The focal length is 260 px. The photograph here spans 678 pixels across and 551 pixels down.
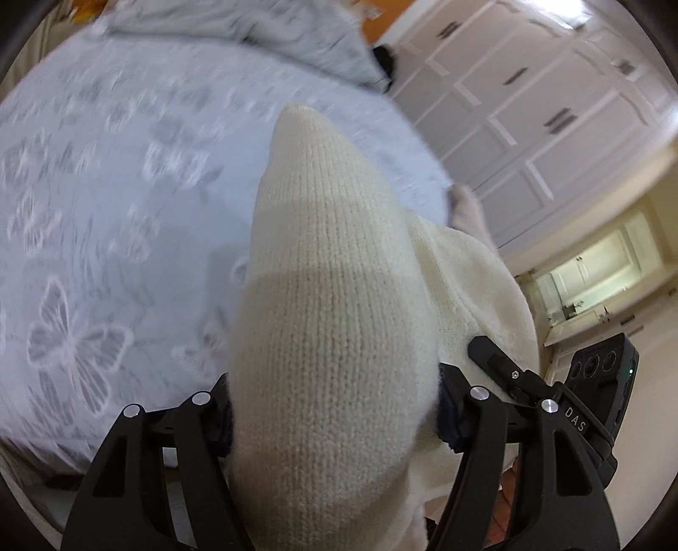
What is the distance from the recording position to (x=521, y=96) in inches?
42.82

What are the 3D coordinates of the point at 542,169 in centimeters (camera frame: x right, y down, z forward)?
(124.7, -65.0, 113.4)

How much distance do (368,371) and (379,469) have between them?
3.2 cm

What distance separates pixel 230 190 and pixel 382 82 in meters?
1.18

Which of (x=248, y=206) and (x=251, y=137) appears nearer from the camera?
(x=248, y=206)

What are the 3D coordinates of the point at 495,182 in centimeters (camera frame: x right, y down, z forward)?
(102.9, -61.2, 140.7)

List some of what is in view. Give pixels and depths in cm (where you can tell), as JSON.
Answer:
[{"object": "pale blue butterfly-print cover", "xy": [106, 220]}, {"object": "cream knitted garment", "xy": [330, 305], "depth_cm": 7.8}]

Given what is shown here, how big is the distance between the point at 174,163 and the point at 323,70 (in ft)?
3.09

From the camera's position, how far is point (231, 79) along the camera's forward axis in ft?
1.71

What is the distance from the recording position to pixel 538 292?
2889 mm

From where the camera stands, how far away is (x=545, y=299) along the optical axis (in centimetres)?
280.0

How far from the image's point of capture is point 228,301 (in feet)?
0.97

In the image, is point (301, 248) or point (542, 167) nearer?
point (301, 248)

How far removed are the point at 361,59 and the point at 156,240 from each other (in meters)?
1.37

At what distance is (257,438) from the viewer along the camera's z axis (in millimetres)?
63

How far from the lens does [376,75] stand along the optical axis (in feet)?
3.36

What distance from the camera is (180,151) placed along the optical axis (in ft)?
1.13

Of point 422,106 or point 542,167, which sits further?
point 422,106
